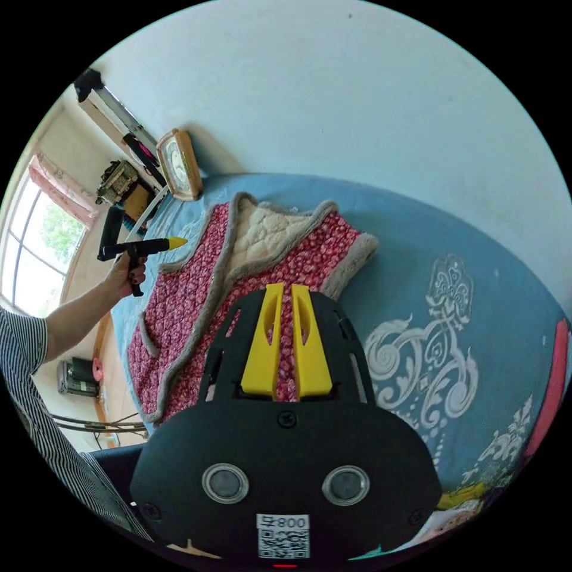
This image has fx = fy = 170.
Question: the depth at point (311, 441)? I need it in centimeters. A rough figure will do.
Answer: It's about 4 cm away.

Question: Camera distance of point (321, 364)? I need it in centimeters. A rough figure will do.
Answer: 7 cm.

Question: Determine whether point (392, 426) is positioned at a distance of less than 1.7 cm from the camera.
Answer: No

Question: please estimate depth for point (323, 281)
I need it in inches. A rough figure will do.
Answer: Maybe 11 in.

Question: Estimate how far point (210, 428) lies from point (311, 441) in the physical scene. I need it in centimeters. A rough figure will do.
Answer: That's roughly 3 cm.

